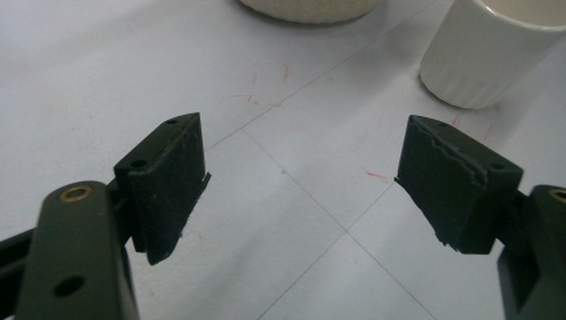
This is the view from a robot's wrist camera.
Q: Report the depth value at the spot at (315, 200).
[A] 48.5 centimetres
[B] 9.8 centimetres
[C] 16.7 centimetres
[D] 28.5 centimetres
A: C
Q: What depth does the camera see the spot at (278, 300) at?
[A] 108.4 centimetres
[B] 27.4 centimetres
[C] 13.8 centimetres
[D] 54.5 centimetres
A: C
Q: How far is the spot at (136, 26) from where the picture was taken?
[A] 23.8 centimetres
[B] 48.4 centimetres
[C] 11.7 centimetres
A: A
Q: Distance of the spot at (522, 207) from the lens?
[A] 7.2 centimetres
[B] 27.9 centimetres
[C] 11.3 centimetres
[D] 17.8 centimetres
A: A
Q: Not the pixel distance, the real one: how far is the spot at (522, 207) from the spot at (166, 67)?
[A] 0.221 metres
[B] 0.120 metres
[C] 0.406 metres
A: A
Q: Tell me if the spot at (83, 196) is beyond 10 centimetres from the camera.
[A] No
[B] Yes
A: A
